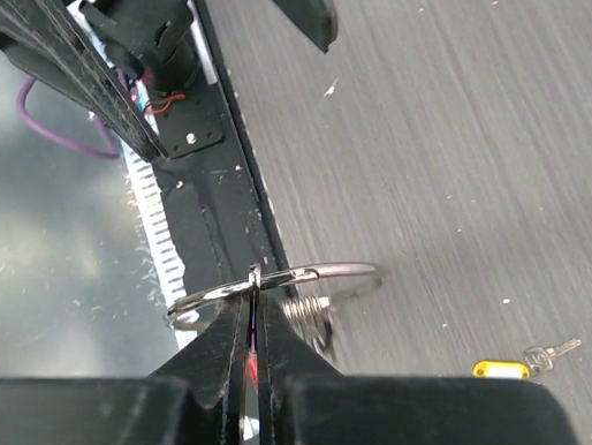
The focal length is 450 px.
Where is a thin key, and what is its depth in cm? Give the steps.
Pixel: (539, 357)
Edges: (526, 364), (581, 342)
Apparent size = sqrt((581 - 526)**2 + (364 - 342)**2) = 59 px
Physical size ~ 5.3 cm
Distance from the camera = focal length * physical size / apparent size = 450 * 5.3 / 59 = 40.4 cm
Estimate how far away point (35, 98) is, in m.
0.55
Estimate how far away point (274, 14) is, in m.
0.50
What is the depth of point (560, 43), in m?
0.45
